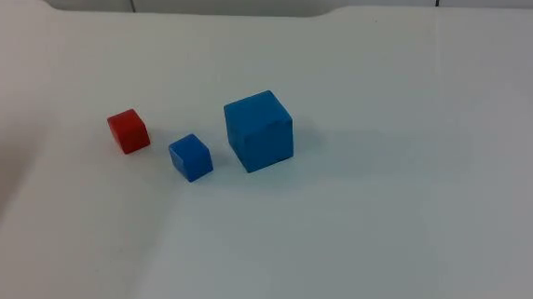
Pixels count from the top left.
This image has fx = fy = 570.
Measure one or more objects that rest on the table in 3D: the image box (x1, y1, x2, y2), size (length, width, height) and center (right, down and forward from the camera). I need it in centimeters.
small blue cube: [224, 90, 294, 172]; [5.4, 4.8, 5.0]; [-0.9, -1.3, 54.9] cm
small blue cube: [169, 134, 213, 182]; [3.1, 2.9, 2.9]; [-7.2, 1.0, 54.4] cm

